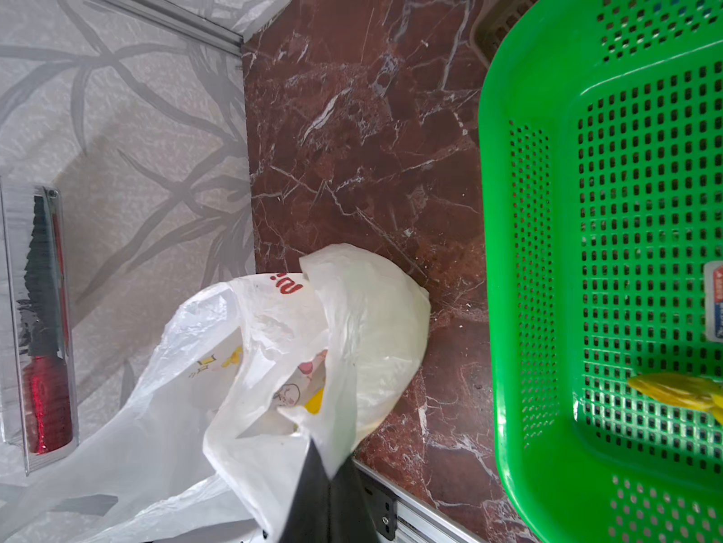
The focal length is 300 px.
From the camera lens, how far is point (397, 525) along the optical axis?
0.463 meters

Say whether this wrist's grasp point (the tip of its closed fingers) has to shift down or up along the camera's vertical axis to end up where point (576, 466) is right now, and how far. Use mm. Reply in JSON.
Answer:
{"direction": "down", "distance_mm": 111}

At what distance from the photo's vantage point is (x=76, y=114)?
0.438 meters

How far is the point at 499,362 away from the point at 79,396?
2.091ft

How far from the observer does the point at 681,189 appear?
258 millimetres

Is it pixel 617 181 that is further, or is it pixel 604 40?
pixel 617 181

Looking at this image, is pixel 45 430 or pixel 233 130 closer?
pixel 45 430

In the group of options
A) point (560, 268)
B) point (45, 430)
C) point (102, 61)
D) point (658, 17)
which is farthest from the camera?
point (102, 61)

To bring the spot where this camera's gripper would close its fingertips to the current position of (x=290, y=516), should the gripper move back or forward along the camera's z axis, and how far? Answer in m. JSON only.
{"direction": "back", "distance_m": 0.031}

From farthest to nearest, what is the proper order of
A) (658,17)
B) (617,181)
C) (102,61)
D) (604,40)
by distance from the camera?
(102,61) > (617,181) > (604,40) > (658,17)

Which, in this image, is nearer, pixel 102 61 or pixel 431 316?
pixel 431 316

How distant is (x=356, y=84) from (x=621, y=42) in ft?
0.924

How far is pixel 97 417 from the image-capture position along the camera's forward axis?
484 millimetres

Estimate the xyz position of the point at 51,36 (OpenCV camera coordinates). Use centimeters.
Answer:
(-47.1, -33.3, 40.9)

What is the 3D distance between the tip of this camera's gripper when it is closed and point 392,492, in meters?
0.451

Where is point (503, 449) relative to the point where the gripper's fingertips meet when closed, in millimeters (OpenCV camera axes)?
(123, 82, 165)

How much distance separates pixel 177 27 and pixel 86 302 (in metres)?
0.493

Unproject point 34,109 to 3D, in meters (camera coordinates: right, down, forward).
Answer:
(-0.490, -0.227, 0.399)

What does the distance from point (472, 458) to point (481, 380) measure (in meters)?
0.093

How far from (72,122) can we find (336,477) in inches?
25.23

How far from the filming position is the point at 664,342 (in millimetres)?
271

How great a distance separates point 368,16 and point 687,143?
356 millimetres

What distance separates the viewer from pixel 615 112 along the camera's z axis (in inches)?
10.91

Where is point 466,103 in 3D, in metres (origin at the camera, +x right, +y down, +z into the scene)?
(0.110, -0.169, 0.345)

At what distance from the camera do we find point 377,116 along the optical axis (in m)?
0.412

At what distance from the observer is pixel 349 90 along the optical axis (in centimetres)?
43.8

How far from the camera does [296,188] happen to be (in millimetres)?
528
